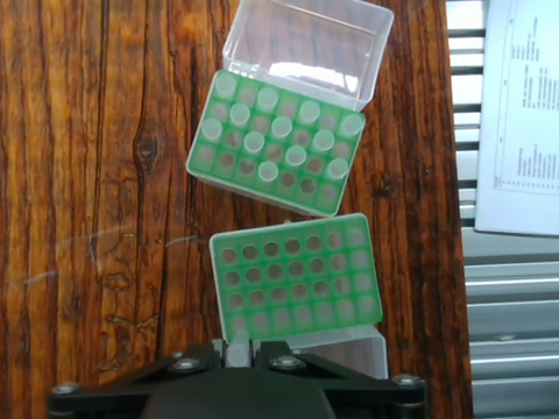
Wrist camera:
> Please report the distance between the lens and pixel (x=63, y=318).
51.8 centimetres
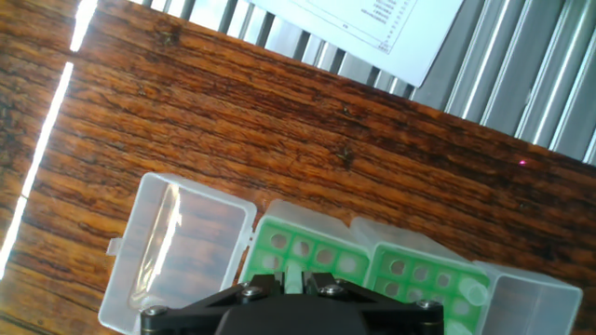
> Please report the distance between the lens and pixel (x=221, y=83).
42.8 centimetres
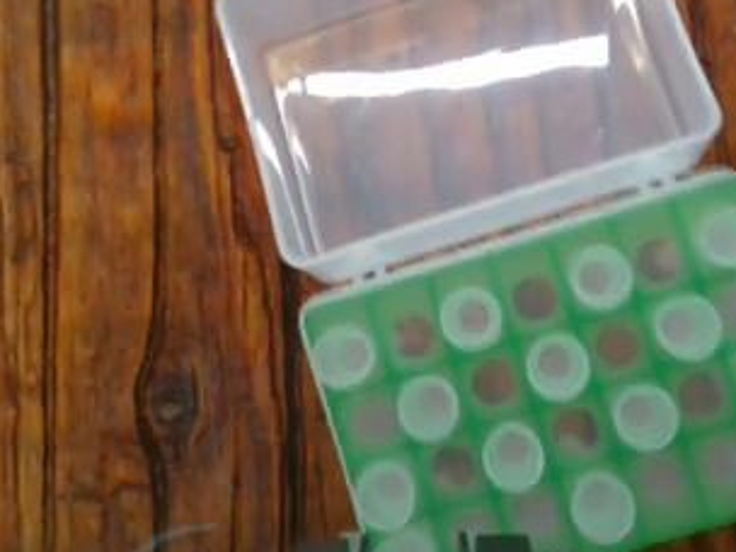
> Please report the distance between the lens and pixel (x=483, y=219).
30.2 centimetres
